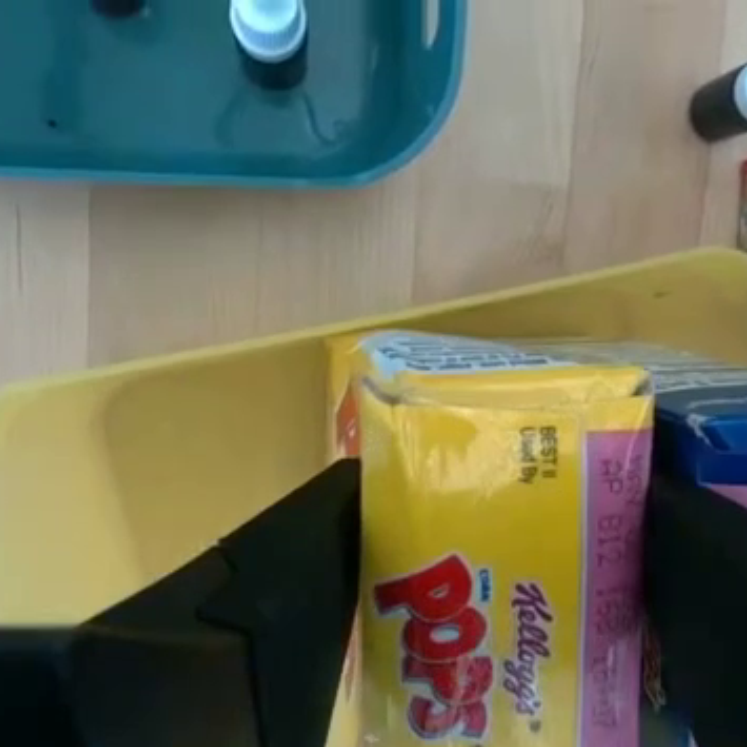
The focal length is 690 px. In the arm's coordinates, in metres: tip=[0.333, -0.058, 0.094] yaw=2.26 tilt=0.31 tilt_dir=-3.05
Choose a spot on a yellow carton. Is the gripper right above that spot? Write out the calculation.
Yellow carton: at (506, 430)
Spot straight below the gripper: (505, 492)
Error right in the picture: about -0.007 m
Error up in the picture: about 0.015 m
Picture right, in the arm's axes = (cos(yaw), sin(yaw)) = (cos(2.26), sin(2.26)) = (-0.636, 0.772)
Picture up, in the arm's axes = (-sin(yaw), cos(yaw)) = (-0.772, -0.636)
Move = error right * picture right + error up * picture up = -0.007 * (-0.636, 0.772) + 0.015 * (-0.772, -0.636) = (-0.007, -0.015) m
Target = tip + move = (0.333, -0.058) + (-0.007, -0.015) = (0.326, -0.073) m
Distance to move = sqrt((-0.007)^2 + (-0.015)^2) = 0.017 m
Lined up (within 0.02 m)? 0.017 < 0.02, so yes
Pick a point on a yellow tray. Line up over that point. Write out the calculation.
Yellow tray: at (112, 463)
Spot straight below the gripper: (505, 492)
Error right in the picture: about -0.091 m
Error up in the picture: about -0.017 m, after correcting for the viewing angle (in raw pixels, the point is above the landing spot)
Picture right, in the arm's axes = (cos(yaw), sin(yaw)) = (cos(2.26), sin(2.26)) = (-0.636, 0.772)
Picture up, in the arm's axes = (-sin(yaw), cos(yaw)) = (-0.772, -0.636)
Move = error right * picture right + error up * picture up = -0.091 * (-0.636, 0.772) + (-0.017) * (-0.772, -0.636) = (0.071, -0.059) m
Target = tip + move = (0.333, -0.058) + (0.071, -0.059) = (0.404, -0.117) m
Distance to move = sqrt(0.071^2 + (-0.059)^2) = 0.092 m
Lined up already (within 0.02 m)? 0.092 >= 0.02, so no
